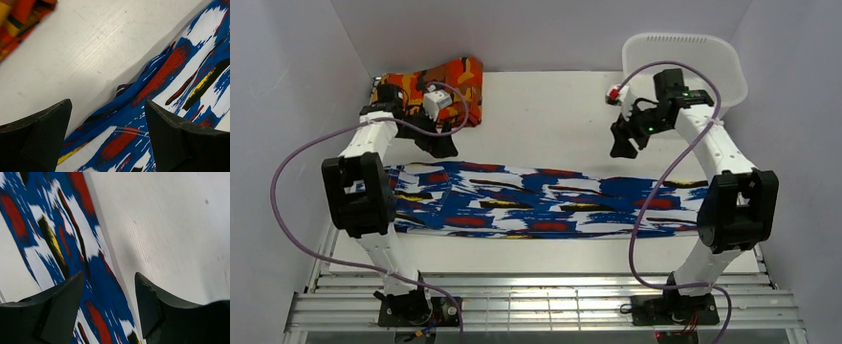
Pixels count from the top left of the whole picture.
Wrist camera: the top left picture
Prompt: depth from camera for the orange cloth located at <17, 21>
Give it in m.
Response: 0.176

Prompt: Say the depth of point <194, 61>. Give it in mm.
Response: 235

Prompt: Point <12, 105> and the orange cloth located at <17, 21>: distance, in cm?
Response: 12.0

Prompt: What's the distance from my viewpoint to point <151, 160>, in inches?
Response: 9.2

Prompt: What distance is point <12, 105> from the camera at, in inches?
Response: 8.3

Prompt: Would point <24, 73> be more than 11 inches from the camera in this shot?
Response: no

